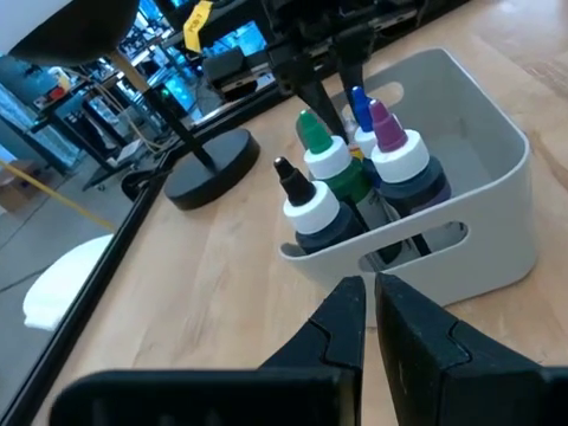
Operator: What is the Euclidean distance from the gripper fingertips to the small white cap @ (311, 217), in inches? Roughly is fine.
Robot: 4 in
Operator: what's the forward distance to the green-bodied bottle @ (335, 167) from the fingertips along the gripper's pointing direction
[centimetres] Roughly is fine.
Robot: 14 cm
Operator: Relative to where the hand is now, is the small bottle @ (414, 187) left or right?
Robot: right
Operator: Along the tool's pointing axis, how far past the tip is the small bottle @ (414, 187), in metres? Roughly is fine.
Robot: 0.10 m
